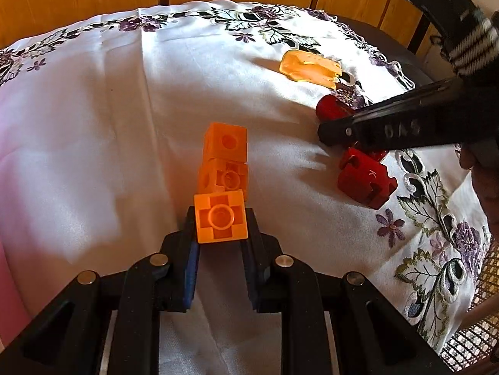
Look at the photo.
Distance to the camera of the white embroidered cloth at [105, 105], compared with the orange block at [220, 211]: farther.
For the white embroidered cloth at [105, 105] to be centred across the width of the image, it must move to the right.
In the image, the white embroidered cloth at [105, 105] is, relative to the orange block at [220, 211], on the left.
The answer for where the white embroidered cloth at [105, 105] is vertically in the image relative to the orange block at [220, 211] is up.
